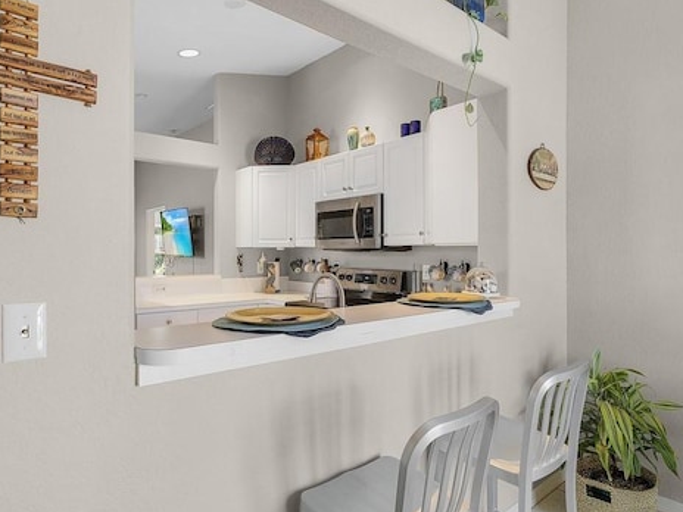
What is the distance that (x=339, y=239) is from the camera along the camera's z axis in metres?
3.90

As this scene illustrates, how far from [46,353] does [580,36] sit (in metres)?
2.94

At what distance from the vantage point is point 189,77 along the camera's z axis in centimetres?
467

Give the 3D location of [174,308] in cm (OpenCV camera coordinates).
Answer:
(-128, 40, 374)

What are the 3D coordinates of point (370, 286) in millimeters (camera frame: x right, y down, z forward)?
(239, 250, 3972)

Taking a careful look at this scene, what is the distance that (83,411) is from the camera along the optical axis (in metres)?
1.08

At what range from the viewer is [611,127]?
8.42 feet

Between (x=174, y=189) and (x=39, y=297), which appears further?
(x=174, y=189)

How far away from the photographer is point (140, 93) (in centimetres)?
493

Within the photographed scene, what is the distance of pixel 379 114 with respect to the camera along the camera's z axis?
4020 millimetres

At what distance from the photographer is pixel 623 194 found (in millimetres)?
2530

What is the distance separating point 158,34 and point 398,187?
2.17 m

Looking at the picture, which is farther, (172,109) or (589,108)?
(172,109)

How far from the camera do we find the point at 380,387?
1759mm

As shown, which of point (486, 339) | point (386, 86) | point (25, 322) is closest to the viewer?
point (25, 322)

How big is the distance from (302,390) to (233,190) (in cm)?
357

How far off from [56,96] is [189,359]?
640 millimetres

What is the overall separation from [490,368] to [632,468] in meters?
0.77

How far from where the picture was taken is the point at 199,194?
18.8ft

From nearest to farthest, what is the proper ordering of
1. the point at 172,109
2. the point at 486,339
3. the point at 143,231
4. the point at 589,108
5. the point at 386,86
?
the point at 486,339
the point at 589,108
the point at 386,86
the point at 172,109
the point at 143,231

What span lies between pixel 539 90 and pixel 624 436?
1731 mm

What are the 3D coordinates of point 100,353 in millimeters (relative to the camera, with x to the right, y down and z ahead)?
(-542, 221, 1101)

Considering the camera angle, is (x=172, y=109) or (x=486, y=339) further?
(x=172, y=109)
